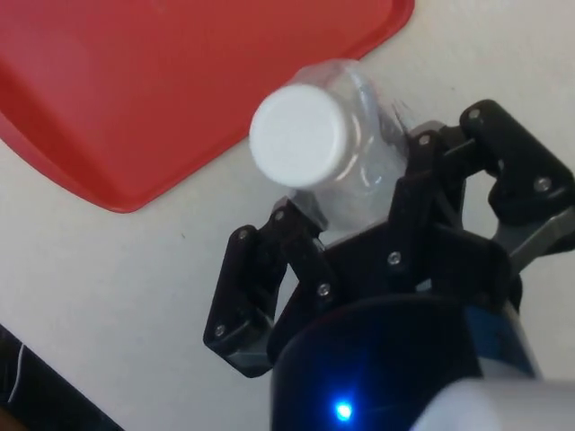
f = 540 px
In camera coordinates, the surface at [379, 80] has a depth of 46.1 cm.
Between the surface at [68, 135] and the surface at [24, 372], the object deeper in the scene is the surface at [24, 372].
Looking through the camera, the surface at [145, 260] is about 59.6 cm away.
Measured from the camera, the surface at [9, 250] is 61.2 cm away.
